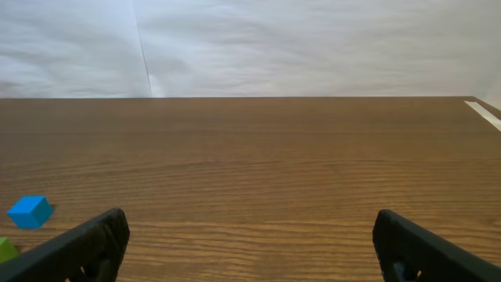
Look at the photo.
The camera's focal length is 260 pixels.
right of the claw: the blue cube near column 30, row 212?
no
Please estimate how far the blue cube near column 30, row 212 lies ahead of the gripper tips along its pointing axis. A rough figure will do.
roughly 6 in
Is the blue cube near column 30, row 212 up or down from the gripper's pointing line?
down
